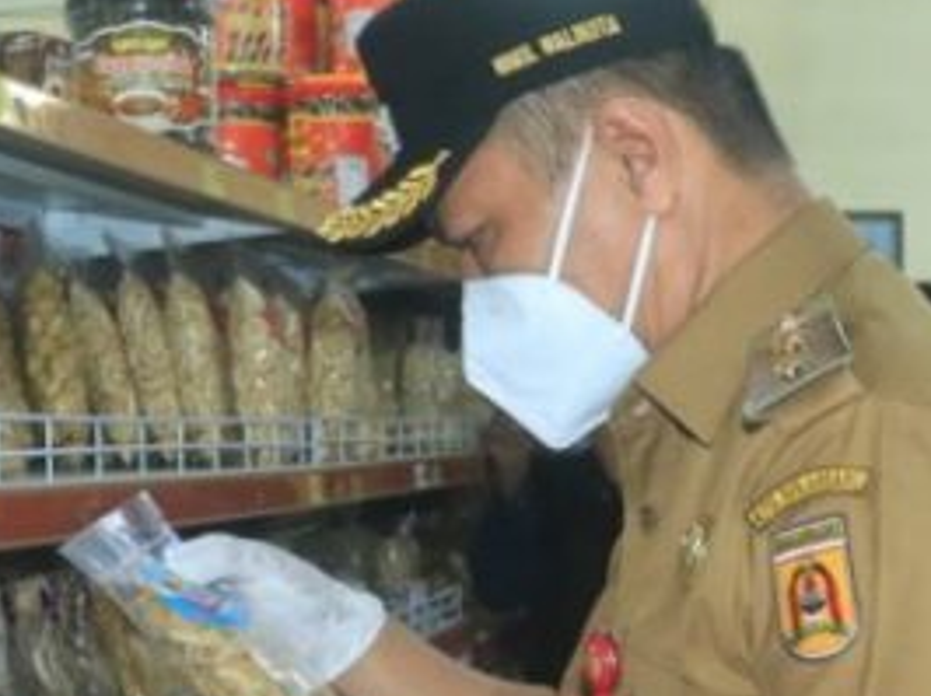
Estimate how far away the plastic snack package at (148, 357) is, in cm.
276.6
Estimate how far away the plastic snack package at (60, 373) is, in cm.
253.5
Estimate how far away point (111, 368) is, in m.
2.637
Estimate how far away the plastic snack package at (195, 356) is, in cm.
288.3
